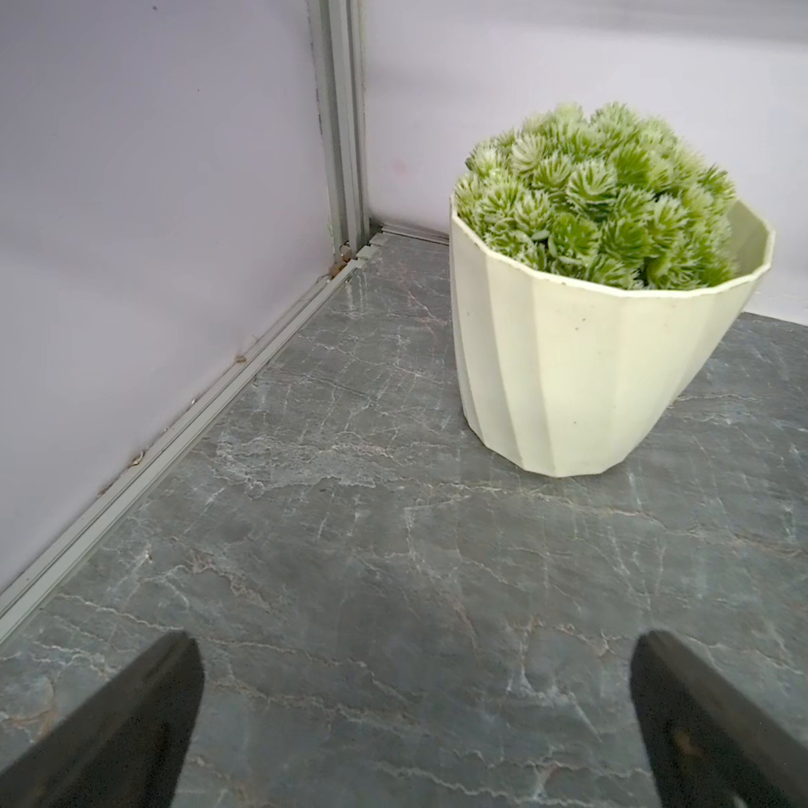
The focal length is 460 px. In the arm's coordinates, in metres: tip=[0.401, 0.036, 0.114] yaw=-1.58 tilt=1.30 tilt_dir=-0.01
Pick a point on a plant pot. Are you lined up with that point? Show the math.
Plant pot: at (560, 363)
Spot straight below the gripper: (403, 772)
Gap right in the picture: about 0.061 m
Gap up in the picture: about 0.108 m
Picture right, in the arm's axes = (cos(yaw), sin(yaw)) = (cos(-1.58), sin(-1.58)) = (-0.009, -1.000)
Picture up, in the arm's axes = (-sin(yaw), cos(yaw)) = (1.000, -0.009)
Move = gap right * picture right + gap up * picture up = 0.061 * (-0.009, -1.000) + 0.108 * (1.000, -0.009) = (0.107, -0.062) m
Target = tip + move = (0.401, 0.036) + (0.107, -0.062) = (0.508, -0.026) m
Length of the move = sqrt(0.107^2 + (-0.062)^2) = 0.124 m
Lined up (within 0.02 m)? 0.124 >= 0.02, so no
